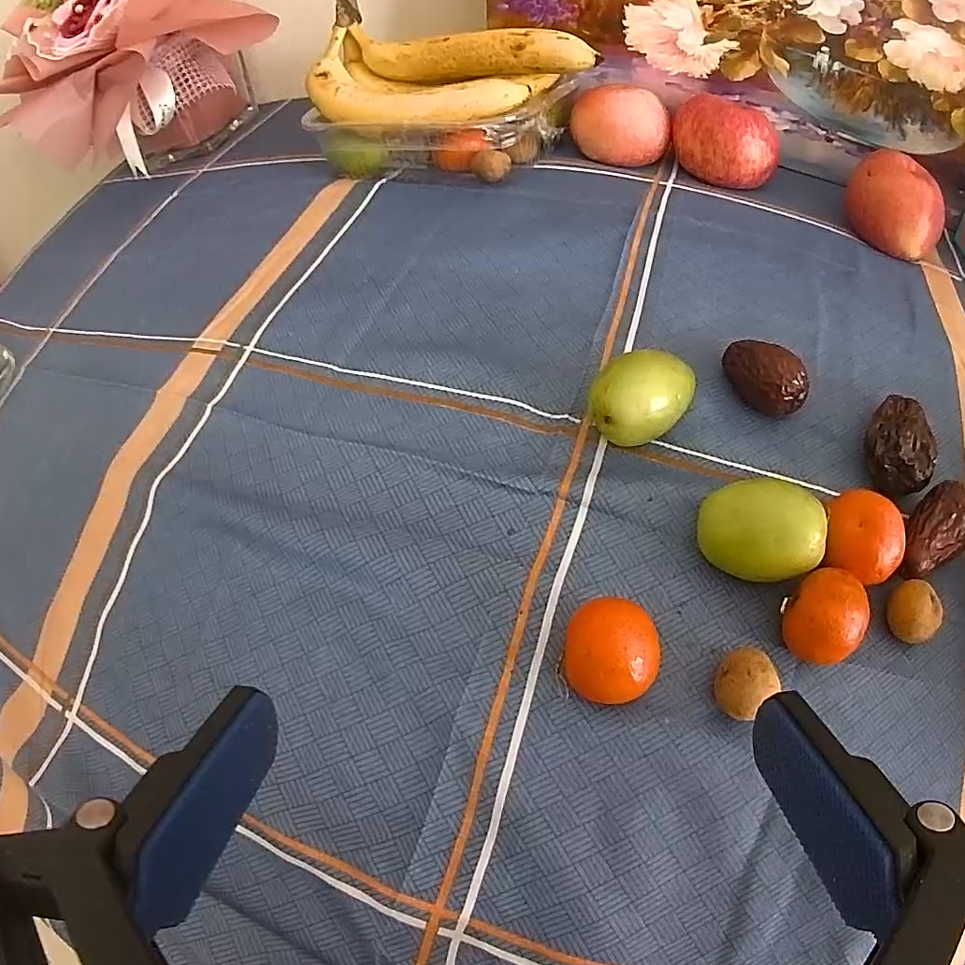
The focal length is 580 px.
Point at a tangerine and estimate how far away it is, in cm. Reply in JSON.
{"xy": [612, 647], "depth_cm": 17.7}
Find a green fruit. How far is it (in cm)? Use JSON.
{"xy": [762, 528], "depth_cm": 19.0}
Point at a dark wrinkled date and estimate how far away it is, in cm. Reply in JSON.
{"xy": [939, 528], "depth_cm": 18.9}
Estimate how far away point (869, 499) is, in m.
0.191
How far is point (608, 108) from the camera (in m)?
0.312
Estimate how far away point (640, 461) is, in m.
0.236
